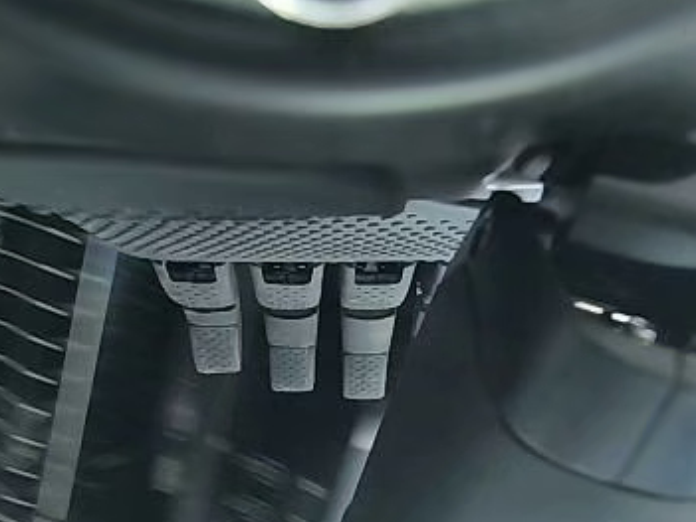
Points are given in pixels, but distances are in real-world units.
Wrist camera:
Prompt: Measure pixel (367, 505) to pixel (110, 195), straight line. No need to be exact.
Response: 5 cm

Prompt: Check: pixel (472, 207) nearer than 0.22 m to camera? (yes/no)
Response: Yes

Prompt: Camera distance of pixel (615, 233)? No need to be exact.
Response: 6 cm

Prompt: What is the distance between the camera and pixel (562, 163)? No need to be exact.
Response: 6 cm

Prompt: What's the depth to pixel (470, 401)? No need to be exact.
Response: 6 cm

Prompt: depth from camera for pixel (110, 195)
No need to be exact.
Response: 6 cm

